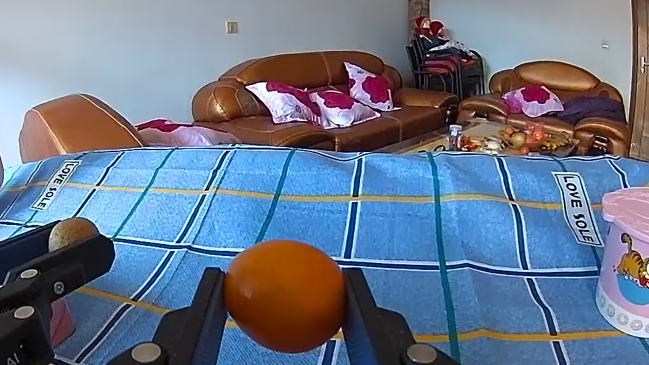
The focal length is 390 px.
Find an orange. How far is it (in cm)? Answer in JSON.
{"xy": [283, 291], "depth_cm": 10.3}
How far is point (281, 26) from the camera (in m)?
3.031
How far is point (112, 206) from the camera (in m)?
0.416
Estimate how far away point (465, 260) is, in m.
0.290
